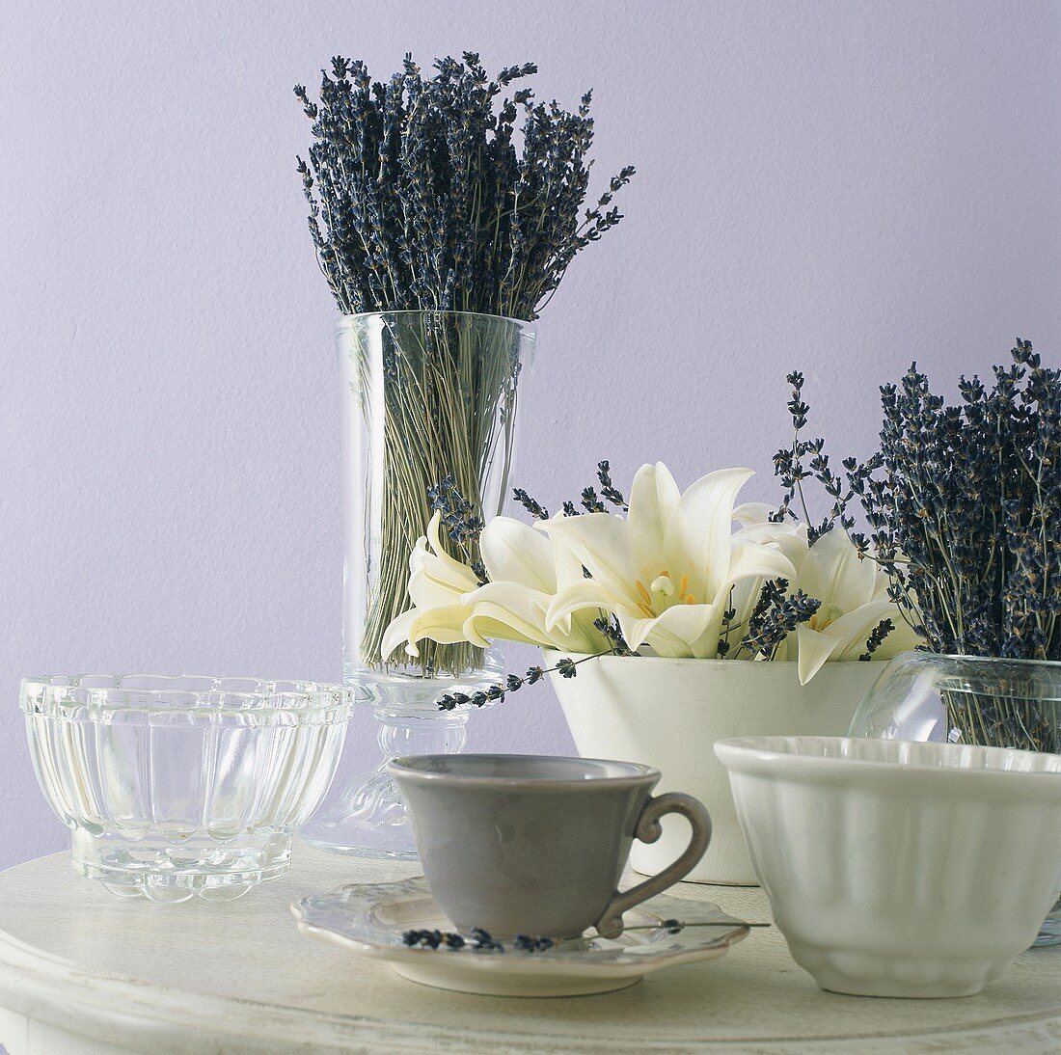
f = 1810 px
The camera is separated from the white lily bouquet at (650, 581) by 76.4 cm.
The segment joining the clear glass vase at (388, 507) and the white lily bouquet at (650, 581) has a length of 15.6 cm.
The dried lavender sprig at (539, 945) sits 57.5 cm from the camera.
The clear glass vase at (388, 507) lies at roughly 85.9 cm from the camera.
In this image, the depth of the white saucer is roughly 56.6 cm.
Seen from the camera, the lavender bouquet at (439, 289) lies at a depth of 84.2 cm.
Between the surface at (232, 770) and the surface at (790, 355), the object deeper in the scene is the surface at (790, 355).
